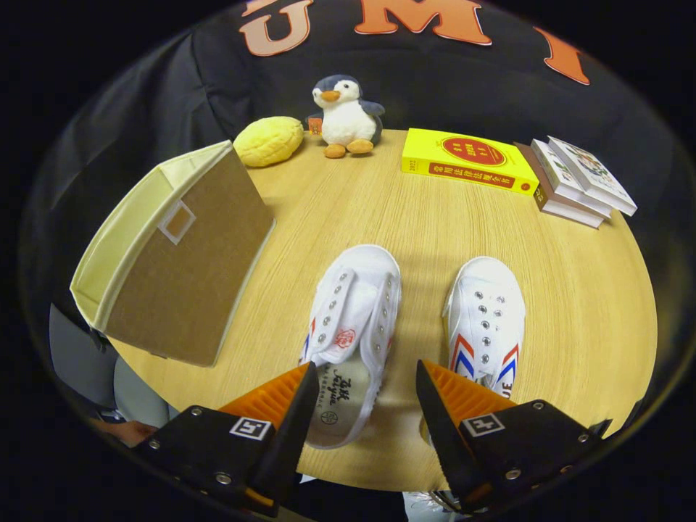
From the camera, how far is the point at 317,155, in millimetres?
489 millimetres.
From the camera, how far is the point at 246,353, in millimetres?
246 millimetres.
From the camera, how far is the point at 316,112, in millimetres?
679 millimetres.
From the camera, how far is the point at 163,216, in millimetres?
161 millimetres.
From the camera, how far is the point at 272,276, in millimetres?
305 millimetres.
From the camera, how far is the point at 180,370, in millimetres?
238 millimetres.
